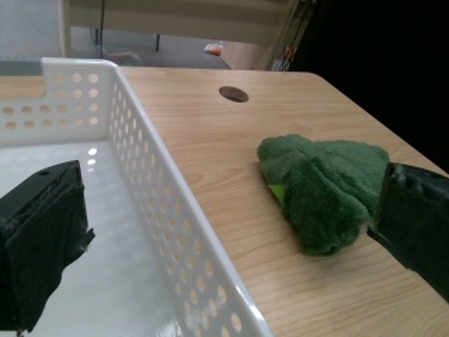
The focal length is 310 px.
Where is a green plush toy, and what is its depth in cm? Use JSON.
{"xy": [324, 174], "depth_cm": 26.1}
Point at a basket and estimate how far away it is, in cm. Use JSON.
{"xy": [152, 284], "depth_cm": 22.1}
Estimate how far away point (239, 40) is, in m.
1.651
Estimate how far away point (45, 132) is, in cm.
29.6
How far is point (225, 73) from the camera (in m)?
0.536
